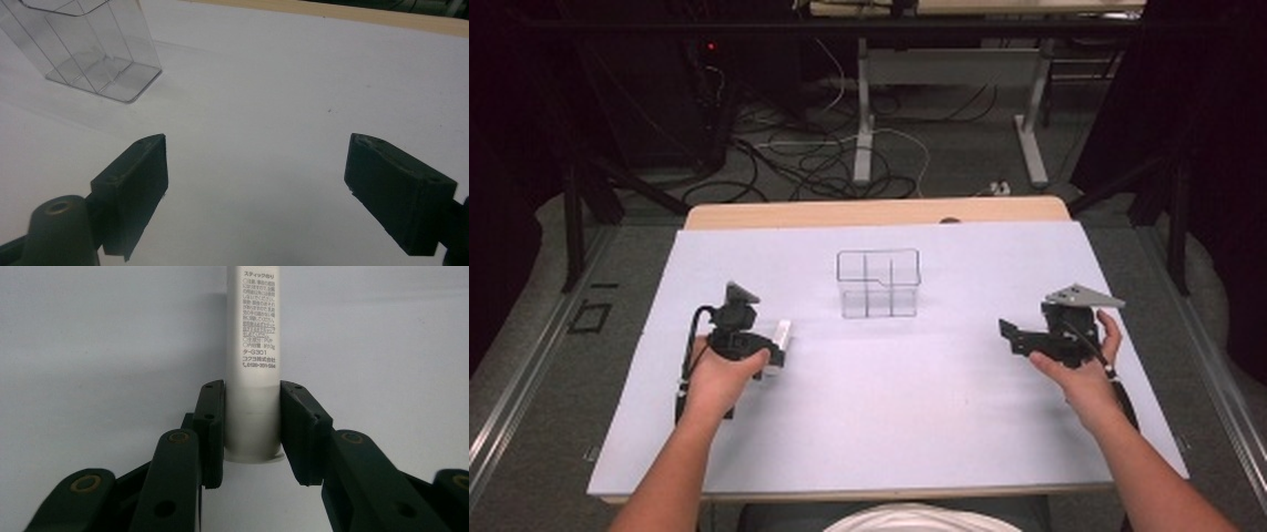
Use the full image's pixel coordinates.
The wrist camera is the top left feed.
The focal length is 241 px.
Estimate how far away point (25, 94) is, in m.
0.26
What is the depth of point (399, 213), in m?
0.07
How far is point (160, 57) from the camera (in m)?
0.28
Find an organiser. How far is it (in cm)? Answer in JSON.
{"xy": [94, 50], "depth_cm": 19.9}
